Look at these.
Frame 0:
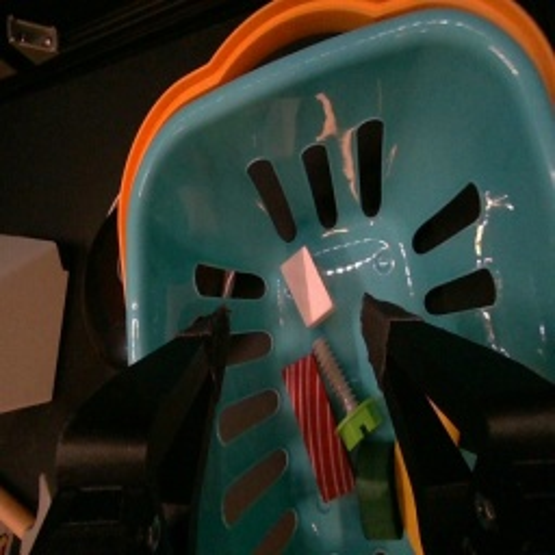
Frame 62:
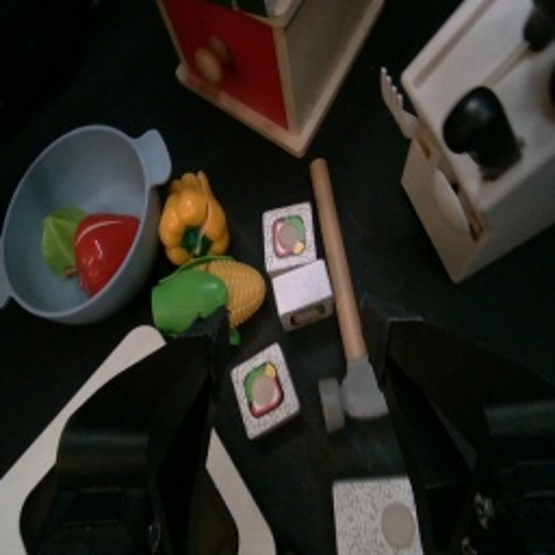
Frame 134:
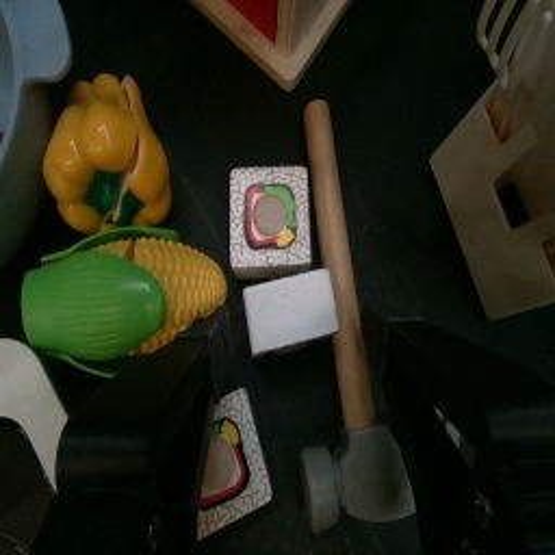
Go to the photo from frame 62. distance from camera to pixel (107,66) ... 383 millimeters
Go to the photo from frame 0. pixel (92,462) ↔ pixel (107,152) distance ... 286 millimeters
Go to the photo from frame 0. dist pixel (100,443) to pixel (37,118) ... 359 millimeters
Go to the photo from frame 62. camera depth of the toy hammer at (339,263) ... 250 millimeters
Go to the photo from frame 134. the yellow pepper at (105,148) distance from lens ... 138 millimeters
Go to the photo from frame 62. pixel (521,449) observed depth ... 70 millimeters
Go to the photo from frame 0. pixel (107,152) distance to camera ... 306 millimeters
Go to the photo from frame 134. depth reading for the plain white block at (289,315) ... 140 millimeters
